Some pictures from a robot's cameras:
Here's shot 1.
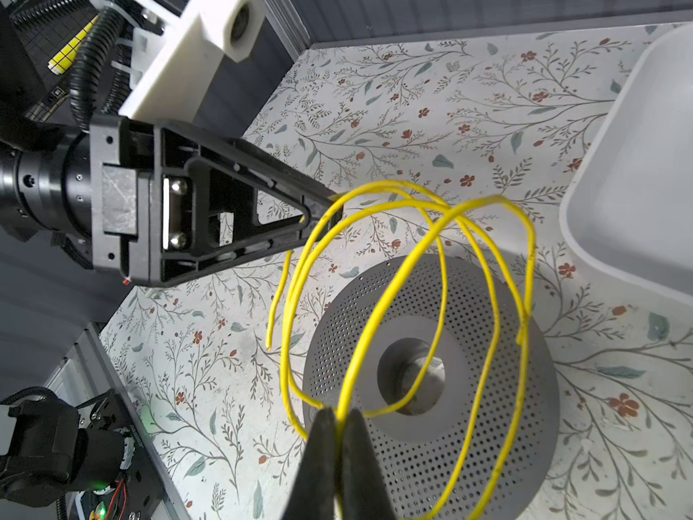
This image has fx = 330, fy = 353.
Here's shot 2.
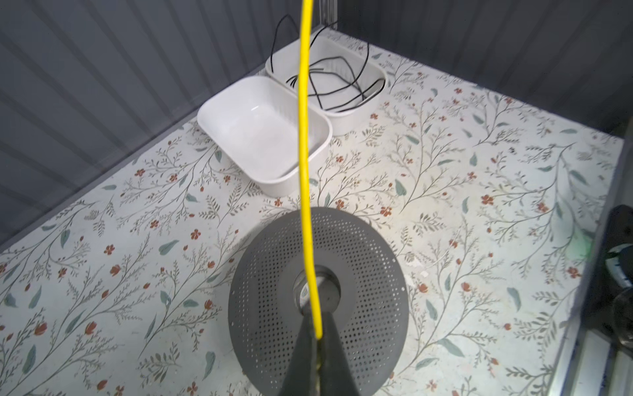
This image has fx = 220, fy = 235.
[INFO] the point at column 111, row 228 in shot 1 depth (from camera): 141 mm
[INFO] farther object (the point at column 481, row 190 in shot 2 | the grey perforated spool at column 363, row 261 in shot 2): the point at column 481, row 190 in shot 2
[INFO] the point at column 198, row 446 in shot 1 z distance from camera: 414 mm
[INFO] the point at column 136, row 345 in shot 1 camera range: 554 mm
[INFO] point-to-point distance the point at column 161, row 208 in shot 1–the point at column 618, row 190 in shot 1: 377 mm
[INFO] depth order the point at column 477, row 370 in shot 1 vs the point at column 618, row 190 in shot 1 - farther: the point at column 618, row 190 in shot 1
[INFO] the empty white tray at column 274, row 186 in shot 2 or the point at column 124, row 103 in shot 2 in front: the empty white tray at column 274, row 186 in shot 2
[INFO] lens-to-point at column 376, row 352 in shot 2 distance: 218 mm
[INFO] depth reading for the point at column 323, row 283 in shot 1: 431 mm
